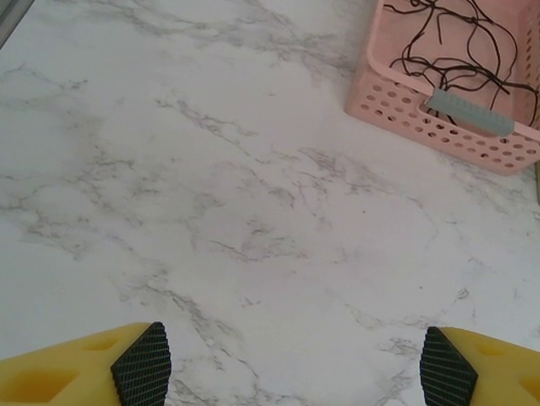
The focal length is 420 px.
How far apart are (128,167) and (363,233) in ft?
0.705

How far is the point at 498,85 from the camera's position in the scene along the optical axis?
48.3cm

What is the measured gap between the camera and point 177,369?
1.018 ft

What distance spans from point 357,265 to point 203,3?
0.317 metres

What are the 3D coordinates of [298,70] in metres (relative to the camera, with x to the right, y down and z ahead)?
(0.030, -0.139, 0.446)

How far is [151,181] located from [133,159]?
2.6cm

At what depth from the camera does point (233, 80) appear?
1.395ft

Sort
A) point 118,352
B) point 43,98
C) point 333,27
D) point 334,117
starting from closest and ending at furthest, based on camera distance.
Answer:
point 118,352 < point 43,98 < point 334,117 < point 333,27

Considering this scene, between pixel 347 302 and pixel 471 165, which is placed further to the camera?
pixel 471 165

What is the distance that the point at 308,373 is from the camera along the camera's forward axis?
0.325 metres

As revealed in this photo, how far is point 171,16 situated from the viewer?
0.443 meters

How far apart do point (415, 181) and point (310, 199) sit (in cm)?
11.4

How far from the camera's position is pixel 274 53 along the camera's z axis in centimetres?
44.9

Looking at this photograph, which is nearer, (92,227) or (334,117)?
(92,227)

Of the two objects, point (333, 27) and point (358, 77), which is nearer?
point (358, 77)

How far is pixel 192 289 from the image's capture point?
1.102 ft

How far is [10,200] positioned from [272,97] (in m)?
0.246

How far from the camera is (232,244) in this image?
357 millimetres

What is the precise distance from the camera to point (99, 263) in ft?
1.086

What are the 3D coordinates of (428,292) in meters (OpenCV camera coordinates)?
(0.143, 0.081, 0.372)

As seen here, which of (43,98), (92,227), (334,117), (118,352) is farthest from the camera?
(334,117)

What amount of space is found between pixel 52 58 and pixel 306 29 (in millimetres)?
257

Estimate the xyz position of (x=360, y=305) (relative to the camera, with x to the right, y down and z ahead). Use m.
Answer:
(0.077, 0.087, 0.355)
